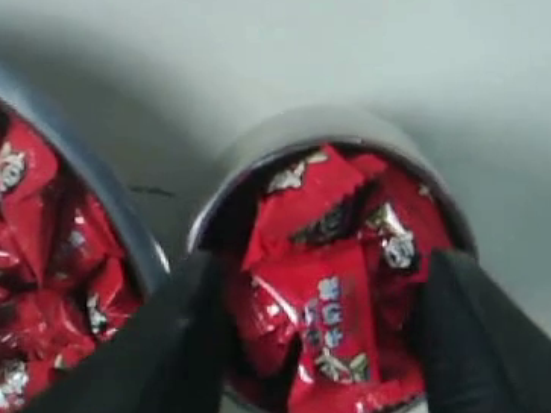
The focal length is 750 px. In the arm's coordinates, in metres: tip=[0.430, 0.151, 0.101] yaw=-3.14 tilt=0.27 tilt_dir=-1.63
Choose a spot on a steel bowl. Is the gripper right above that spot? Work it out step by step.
Steel bowl: at (234, 190)
Going straight down, the gripper lands at: (322, 234)
Error right in the image ≈ -0.021 m
Error up in the image ≈ 0.007 m
Image right, in the arm's axes = (cos(yaw), sin(yaw)) = (cos(-3.14), sin(-3.14)) = (-1.000, -0.002)
Image up, in the arm's axes = (-sin(yaw), cos(yaw)) = (0.002, -1.000)
Move = error right * image right + error up * image up = -0.021 * (-1.000, -0.002) + 0.007 * (0.002, -1.000) = (0.021, -0.007) m
Goal = tip + move = (0.430, 0.151) + (0.021, -0.007) = (0.451, 0.144) m
Length of the move = sqrt(0.021^2 + (-0.007)^2) = 0.022 m
Lined up (within 0.02 m)? 0.022 >= 0.02, so no
